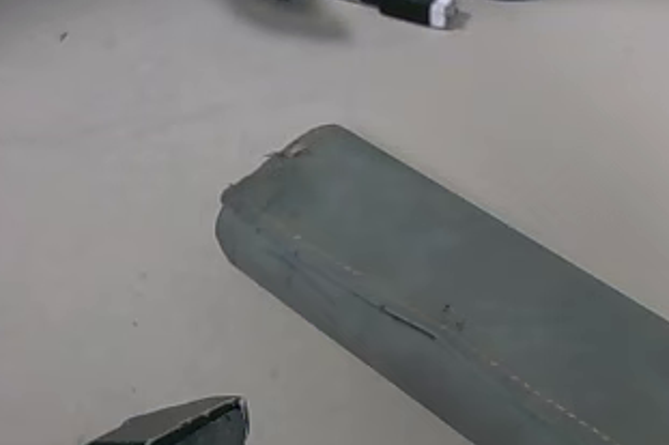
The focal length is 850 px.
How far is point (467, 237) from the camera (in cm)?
24.4
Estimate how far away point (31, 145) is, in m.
0.309
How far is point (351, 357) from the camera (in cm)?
25.2
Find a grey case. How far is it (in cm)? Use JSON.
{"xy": [594, 396], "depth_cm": 21.2}
